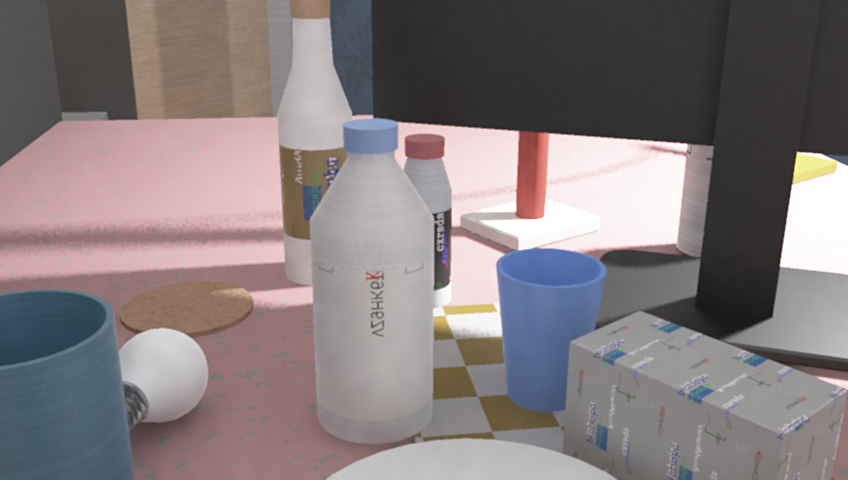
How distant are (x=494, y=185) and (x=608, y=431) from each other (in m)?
0.576

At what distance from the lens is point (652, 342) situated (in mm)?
467

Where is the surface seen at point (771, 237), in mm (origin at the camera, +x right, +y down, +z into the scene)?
(248, -2, 627)

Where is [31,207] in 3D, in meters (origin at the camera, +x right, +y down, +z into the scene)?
(-0.414, -0.034, 0.927)

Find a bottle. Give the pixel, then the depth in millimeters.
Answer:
(309, 132), 686 millimeters

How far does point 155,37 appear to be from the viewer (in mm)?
4033

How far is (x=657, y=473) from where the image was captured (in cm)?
44.3

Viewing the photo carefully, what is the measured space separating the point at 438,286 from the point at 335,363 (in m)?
0.197

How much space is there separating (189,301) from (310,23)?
0.235 metres

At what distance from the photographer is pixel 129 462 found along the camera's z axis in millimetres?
420

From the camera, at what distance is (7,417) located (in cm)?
35.9

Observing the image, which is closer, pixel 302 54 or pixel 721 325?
pixel 721 325

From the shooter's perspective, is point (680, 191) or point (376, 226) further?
point (680, 191)

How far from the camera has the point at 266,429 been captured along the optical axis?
52.1 centimetres

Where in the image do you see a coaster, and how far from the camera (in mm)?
[187, 308], 675 mm

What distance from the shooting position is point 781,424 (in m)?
0.391

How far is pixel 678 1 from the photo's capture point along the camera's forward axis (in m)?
0.621

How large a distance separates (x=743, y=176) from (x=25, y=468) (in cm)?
48.6

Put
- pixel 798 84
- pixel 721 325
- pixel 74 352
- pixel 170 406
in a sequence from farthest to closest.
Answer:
pixel 721 325
pixel 798 84
pixel 170 406
pixel 74 352
